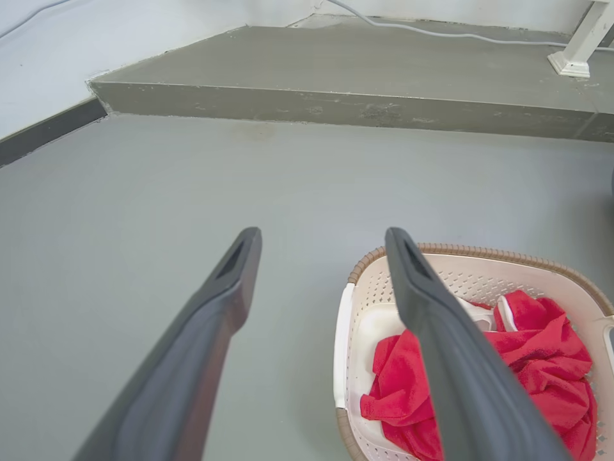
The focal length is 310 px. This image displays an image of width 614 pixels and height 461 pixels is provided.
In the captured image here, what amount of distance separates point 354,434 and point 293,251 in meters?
0.275

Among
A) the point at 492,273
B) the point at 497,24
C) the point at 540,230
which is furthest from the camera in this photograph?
the point at 497,24

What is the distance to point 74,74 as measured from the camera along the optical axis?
559 mm

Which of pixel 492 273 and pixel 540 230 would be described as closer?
pixel 492 273

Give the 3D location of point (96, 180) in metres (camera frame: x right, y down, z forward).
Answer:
(-0.379, -0.090, 0.561)

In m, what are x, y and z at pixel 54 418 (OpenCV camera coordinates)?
(-0.306, 0.228, 0.374)

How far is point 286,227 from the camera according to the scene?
0.512 m

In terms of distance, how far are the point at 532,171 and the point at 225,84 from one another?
60.5cm

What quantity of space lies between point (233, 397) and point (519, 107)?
682 mm

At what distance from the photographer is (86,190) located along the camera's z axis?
1.800 ft

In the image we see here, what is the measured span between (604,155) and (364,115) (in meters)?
0.494

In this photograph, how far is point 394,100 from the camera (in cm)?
57.8

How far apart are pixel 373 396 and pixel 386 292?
0.126 meters

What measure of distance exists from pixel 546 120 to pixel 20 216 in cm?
97.9

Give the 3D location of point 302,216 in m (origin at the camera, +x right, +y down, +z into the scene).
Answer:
(-0.007, -0.025, 0.524)

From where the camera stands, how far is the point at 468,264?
360 millimetres

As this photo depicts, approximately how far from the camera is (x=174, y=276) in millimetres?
468

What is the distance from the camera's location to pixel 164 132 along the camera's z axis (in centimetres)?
62.2

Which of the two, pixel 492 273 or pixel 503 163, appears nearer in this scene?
pixel 492 273

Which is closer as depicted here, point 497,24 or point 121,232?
point 121,232

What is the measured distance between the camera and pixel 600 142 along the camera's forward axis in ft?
2.016

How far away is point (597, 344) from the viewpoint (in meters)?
0.310

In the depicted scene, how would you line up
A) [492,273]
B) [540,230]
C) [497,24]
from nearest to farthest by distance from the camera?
[492,273] → [540,230] → [497,24]
